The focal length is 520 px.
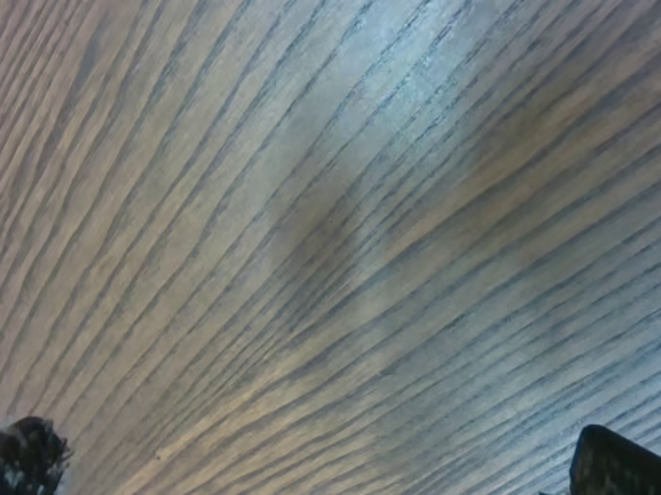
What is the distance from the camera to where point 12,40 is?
0.596 ft

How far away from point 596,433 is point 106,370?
0.192m

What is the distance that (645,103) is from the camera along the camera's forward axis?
0.135 metres

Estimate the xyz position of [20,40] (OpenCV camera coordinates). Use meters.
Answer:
(-0.109, -0.073, 0.181)

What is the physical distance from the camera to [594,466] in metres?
0.087

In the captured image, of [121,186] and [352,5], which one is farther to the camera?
[121,186]

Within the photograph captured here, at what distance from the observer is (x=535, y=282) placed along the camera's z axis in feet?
0.515

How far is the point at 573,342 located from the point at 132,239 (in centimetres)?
15.6

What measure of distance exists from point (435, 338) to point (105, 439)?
160 mm

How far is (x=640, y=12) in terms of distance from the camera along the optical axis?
130 millimetres

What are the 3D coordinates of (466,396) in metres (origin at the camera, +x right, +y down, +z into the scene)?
(0.046, 0.050, 0.175)

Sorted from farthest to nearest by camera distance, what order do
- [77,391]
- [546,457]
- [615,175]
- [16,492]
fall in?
[77,391] → [546,457] → [615,175] → [16,492]

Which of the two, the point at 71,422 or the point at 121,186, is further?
the point at 71,422

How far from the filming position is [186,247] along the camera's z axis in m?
0.187

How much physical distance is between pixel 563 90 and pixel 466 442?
0.118m

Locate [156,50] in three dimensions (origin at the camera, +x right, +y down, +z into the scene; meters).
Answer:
(-0.056, -0.064, 0.168)

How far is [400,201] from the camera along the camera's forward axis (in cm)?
16.1

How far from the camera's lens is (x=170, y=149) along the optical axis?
6.98 inches

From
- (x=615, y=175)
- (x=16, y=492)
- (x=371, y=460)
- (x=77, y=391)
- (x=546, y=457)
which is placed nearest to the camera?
(x=16, y=492)

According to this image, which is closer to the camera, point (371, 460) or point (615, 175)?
point (615, 175)

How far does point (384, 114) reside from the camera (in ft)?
0.506

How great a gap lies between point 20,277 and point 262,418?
118mm

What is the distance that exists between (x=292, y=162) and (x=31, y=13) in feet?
0.344
